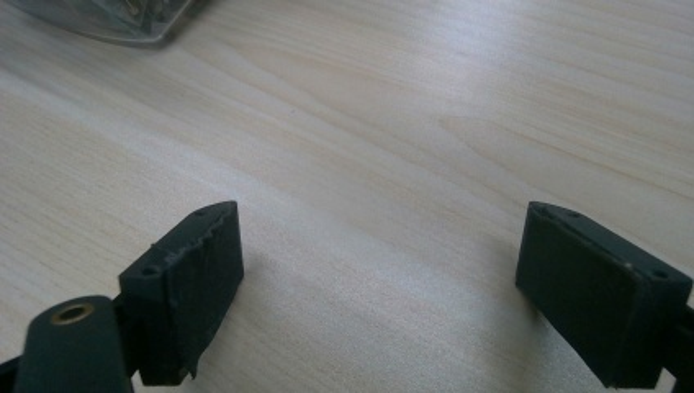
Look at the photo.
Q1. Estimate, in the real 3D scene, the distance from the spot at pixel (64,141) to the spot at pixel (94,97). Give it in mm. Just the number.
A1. 21

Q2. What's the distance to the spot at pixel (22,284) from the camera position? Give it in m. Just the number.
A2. 0.102

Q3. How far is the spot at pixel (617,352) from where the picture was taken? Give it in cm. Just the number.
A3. 6.1

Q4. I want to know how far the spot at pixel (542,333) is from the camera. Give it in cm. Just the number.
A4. 9.6

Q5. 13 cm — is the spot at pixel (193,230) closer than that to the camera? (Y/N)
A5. Y

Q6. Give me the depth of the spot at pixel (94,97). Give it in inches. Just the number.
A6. 5.4

